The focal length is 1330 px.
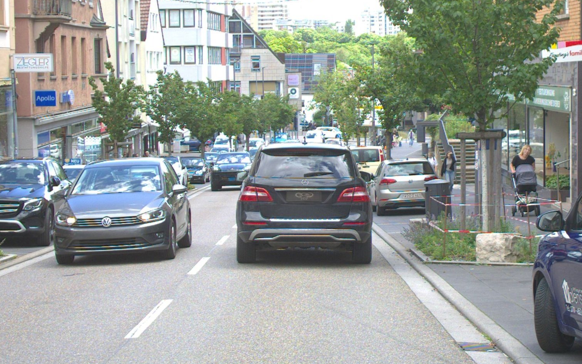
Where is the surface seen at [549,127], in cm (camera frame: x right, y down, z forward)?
(715, -150, 3646)

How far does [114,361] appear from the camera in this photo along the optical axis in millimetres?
9885

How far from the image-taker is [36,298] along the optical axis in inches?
582

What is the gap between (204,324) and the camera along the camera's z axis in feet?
39.6

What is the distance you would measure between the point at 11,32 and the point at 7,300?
1095 inches

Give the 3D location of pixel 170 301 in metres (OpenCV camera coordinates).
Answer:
(-1.27, 1.25, 13.96)

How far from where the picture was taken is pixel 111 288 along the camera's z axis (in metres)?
15.6

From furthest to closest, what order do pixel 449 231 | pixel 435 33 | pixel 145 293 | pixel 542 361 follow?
pixel 449 231 → pixel 435 33 → pixel 145 293 → pixel 542 361

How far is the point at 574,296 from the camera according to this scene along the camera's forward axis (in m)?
9.24

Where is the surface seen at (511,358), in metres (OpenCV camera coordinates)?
(1.69, 1.34, 10.14)

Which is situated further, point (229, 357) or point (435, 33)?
point (435, 33)

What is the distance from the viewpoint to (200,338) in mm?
11078

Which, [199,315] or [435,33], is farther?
[435,33]

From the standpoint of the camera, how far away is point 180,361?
9911mm

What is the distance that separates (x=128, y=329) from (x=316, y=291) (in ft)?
11.9

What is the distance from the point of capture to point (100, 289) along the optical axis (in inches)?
608

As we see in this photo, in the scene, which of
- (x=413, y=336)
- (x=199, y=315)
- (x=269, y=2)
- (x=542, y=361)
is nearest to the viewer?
(x=542, y=361)

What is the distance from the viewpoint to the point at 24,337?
1148 cm

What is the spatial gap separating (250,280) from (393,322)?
4.32m

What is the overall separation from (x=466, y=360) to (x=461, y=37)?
1060 cm

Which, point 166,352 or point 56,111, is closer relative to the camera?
point 166,352

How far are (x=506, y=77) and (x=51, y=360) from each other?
1145 cm

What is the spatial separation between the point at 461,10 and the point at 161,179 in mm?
6075
